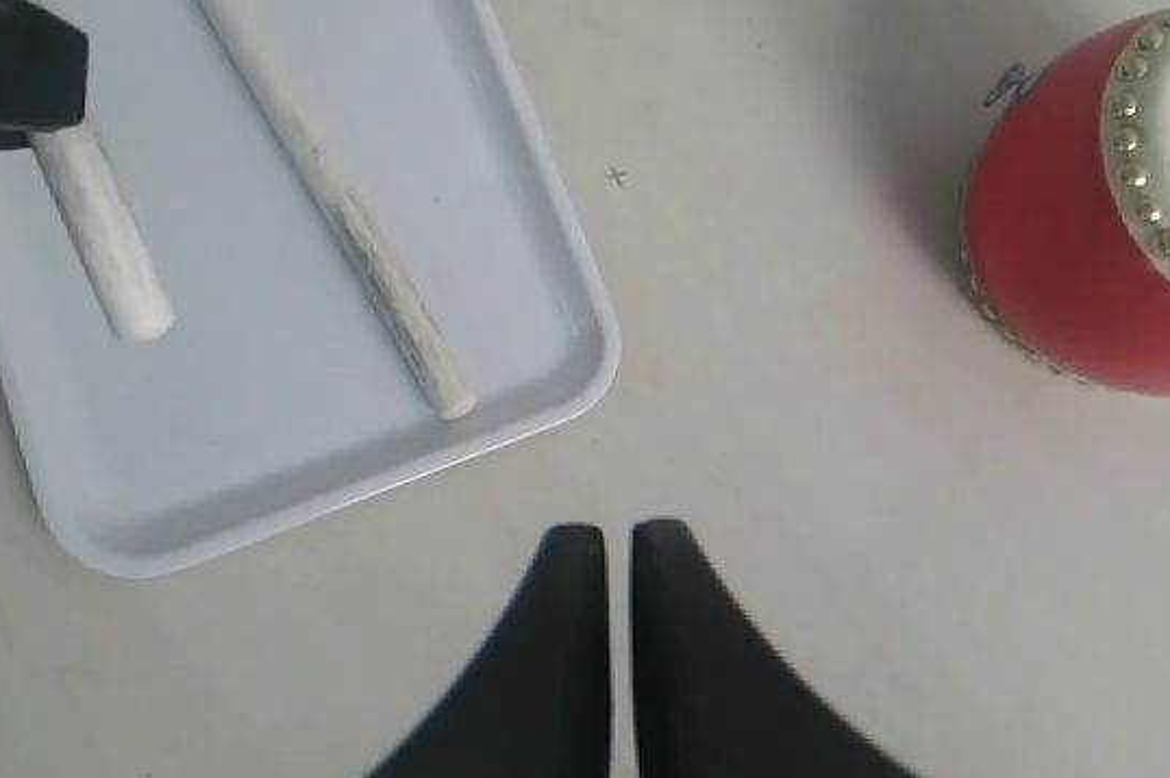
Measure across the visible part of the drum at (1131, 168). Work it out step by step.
Actual size ≈ 13.0 cm
Edges: (1131, 20), (1131, 390)
Size in pixels = 390 - 20 = 370 px
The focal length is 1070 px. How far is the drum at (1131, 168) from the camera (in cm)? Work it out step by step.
Depth = focal length × actual size / size in pixels = 1070 × 13.0 / 370 = 37.6 cm
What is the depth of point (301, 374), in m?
0.370
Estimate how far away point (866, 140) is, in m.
0.443
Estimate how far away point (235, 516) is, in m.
0.353
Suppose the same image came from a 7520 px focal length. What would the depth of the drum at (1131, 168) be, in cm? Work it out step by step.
Depth = focal length × actual size / size in pixels = 7520 × 13.0 / 370 = 264.2 cm
